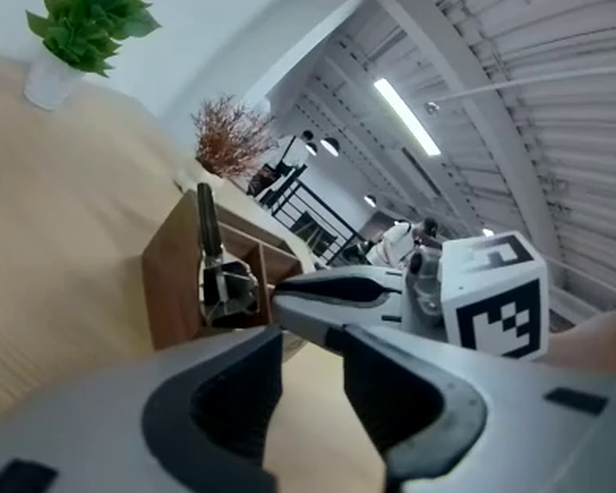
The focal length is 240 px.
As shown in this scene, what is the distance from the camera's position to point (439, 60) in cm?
146.3

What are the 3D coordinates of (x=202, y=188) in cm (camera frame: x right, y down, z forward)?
(-9.1, -4.8, 19.3)

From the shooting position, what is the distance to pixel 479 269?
0.128 meters

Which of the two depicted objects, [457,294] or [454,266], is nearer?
[457,294]

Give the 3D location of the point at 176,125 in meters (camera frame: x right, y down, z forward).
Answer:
(-0.815, -0.710, 1.243)

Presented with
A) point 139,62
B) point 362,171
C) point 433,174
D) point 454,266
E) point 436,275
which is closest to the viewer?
point 454,266

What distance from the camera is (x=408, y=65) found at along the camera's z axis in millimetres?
2210

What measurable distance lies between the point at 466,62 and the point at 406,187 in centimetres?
277.1

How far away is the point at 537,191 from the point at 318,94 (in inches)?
143.88

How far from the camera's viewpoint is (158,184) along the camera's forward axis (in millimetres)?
450

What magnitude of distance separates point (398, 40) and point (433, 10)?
79.0 centimetres

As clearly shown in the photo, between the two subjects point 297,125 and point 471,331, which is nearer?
point 471,331

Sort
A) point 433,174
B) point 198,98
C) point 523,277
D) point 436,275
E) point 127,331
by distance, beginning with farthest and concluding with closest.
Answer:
point 433,174 → point 198,98 → point 127,331 → point 436,275 → point 523,277

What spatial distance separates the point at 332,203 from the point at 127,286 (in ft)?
13.467

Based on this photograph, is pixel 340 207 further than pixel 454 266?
Yes

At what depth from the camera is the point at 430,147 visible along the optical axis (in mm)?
2441

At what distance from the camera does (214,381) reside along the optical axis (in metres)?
0.071

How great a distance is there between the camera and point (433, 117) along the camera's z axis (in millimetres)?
2647

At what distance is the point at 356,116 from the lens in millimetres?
3656

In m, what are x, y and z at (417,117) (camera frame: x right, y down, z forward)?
(1.190, -1.379, 2.194)

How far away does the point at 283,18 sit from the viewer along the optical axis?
1076 millimetres

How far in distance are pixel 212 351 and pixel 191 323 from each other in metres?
0.105

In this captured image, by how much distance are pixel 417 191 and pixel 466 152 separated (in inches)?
57.53
